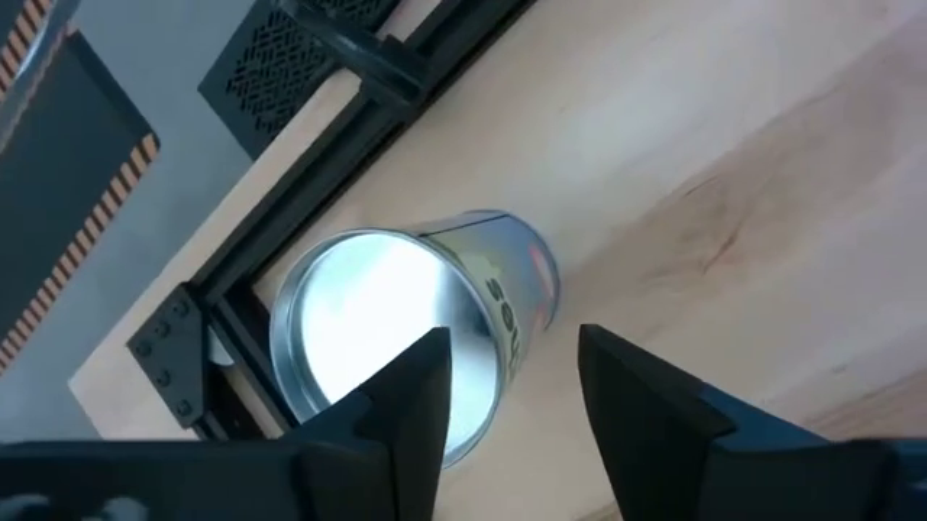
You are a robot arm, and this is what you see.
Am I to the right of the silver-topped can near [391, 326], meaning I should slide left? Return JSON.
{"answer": true}

